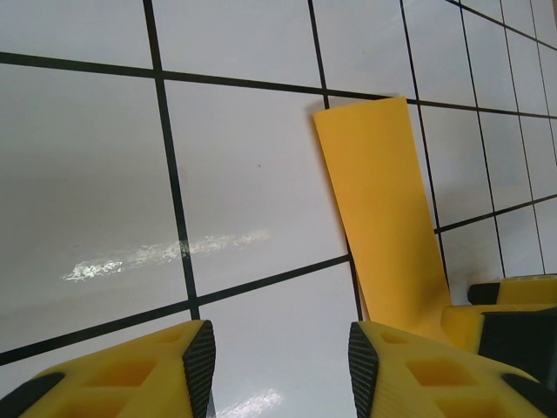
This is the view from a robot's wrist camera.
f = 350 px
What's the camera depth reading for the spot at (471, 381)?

Approximately 6.1 centimetres

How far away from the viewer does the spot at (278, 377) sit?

Approximately 16.9 centimetres

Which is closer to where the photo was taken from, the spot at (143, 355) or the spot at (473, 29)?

The spot at (143, 355)

